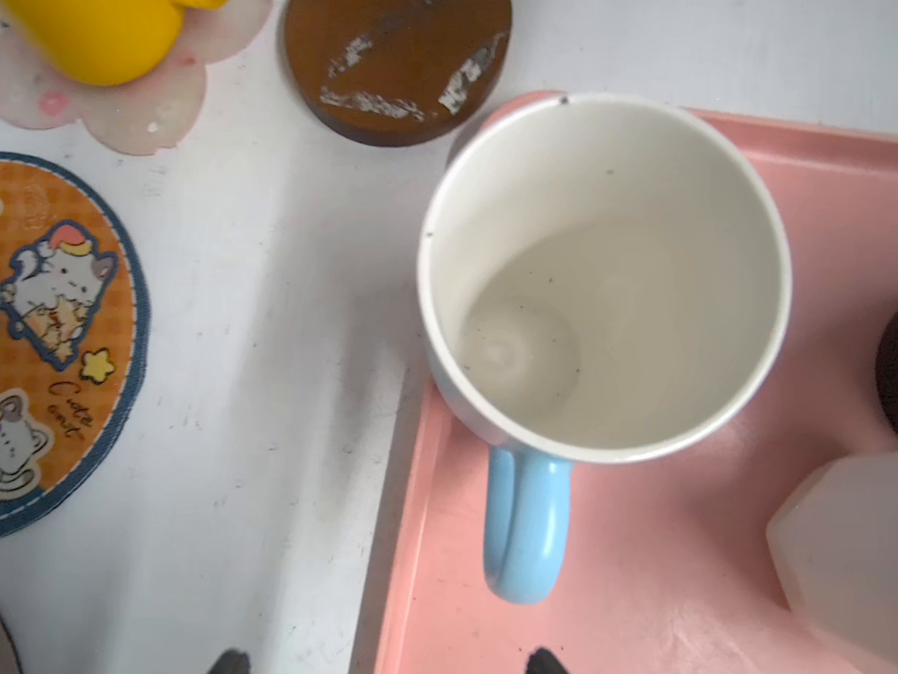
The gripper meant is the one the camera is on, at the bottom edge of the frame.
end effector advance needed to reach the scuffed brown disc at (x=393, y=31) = 21.8 centimetres.
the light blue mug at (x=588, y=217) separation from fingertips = 13.3 centimetres.
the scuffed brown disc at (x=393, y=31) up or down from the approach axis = Up.
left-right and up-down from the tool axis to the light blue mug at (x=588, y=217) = Right by 6.4 centimetres, then up by 6.4 centimetres.
